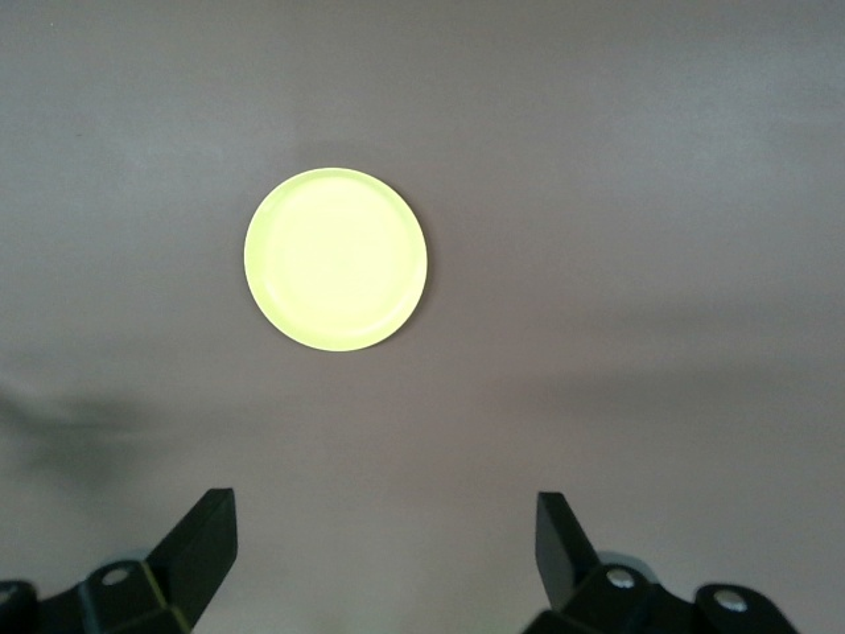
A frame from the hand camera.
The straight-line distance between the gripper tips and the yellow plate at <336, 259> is 0.39 m.
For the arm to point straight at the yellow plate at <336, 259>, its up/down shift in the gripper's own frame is 0.08 m up.
